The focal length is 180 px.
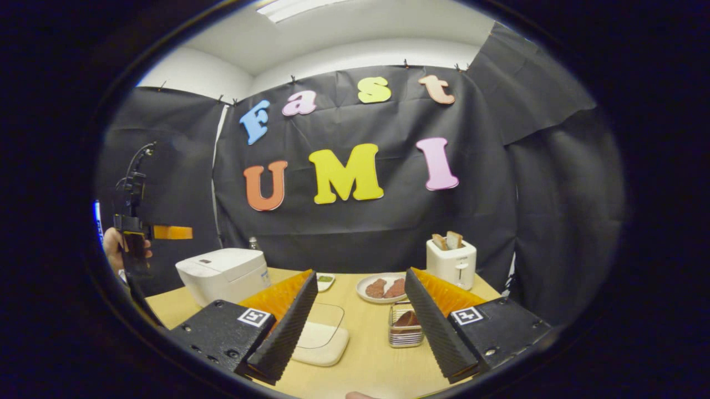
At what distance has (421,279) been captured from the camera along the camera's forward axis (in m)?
0.125

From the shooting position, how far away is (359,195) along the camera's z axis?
34.37 inches

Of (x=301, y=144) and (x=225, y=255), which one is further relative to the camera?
(x=301, y=144)

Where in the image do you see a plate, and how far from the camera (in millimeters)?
[383,288], 545 millimeters

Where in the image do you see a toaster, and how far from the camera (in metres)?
(451, 260), 0.422 metres

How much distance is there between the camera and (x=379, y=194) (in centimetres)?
86.0

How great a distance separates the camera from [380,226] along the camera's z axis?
33.52 inches

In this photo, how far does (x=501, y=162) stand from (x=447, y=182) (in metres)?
0.409

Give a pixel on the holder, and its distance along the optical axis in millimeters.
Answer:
(406, 331), 249 millimeters

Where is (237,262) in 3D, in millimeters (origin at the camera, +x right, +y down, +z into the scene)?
(-351, 197, 406)

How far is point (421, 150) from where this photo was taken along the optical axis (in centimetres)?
83.1

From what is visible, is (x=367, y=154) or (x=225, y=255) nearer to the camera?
(x=225, y=255)

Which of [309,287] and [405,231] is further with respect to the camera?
[405,231]

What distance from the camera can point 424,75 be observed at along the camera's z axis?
839mm

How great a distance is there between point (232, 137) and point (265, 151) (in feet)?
1.236

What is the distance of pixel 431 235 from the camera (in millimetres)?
816

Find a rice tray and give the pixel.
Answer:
(319, 341)

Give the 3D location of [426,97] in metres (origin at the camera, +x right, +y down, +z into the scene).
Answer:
(0.406, -0.704, 0.829)

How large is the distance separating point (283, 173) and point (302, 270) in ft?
2.034

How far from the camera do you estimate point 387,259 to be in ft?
2.762

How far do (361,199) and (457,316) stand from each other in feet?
2.674
